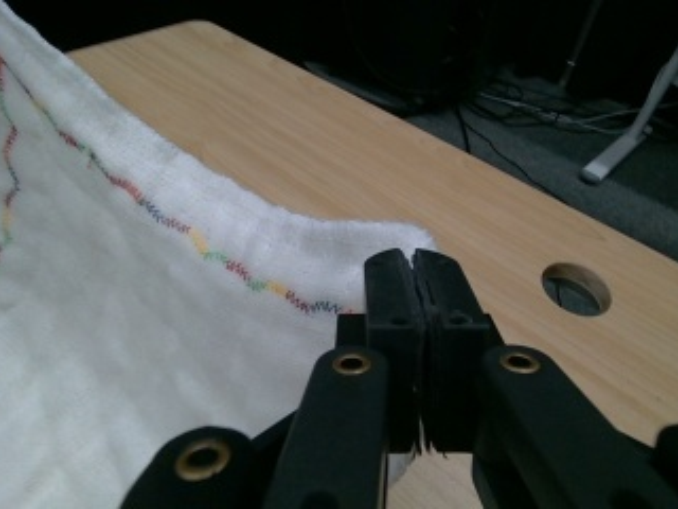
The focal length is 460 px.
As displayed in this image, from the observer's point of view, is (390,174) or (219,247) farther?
(390,174)

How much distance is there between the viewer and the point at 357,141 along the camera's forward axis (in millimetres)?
428

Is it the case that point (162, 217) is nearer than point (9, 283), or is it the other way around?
point (162, 217)

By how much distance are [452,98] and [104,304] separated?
178.9 centimetres

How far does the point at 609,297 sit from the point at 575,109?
5.911 feet

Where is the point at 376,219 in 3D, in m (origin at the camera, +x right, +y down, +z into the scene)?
(0.029, -0.027, 0.356)

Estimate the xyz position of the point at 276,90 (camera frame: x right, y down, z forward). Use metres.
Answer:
(-0.064, -0.170, 0.482)

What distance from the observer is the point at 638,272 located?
1.084ft

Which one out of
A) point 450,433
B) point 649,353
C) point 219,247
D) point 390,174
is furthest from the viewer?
point 390,174

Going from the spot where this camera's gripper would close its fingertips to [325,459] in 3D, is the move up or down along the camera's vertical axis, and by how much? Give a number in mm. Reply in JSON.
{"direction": "down", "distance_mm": 16}

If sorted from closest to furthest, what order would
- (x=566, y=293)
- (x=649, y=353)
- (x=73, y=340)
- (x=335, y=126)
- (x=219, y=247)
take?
(x=219, y=247) < (x=73, y=340) < (x=649, y=353) < (x=566, y=293) < (x=335, y=126)

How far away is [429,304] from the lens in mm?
83

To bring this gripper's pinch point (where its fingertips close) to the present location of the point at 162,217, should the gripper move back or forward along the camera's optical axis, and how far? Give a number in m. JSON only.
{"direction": "forward", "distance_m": 0.072}

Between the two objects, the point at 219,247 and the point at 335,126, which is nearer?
the point at 219,247

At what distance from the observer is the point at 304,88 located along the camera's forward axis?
19.33 inches

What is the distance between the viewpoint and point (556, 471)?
0.157ft

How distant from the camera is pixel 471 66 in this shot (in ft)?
5.67

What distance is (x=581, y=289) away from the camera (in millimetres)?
329

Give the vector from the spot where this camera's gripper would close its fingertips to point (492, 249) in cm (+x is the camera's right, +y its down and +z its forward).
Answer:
(9.9, -1.0, 22.8)

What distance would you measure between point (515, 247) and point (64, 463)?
305 mm

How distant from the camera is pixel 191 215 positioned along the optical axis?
0.588 feet

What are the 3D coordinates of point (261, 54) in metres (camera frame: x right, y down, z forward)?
(-0.089, -0.232, 0.538)

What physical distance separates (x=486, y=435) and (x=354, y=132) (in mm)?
394

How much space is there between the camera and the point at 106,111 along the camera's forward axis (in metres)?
0.19

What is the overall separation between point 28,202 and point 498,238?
0.30m

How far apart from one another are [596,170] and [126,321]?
64.05 inches

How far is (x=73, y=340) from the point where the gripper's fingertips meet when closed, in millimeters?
204
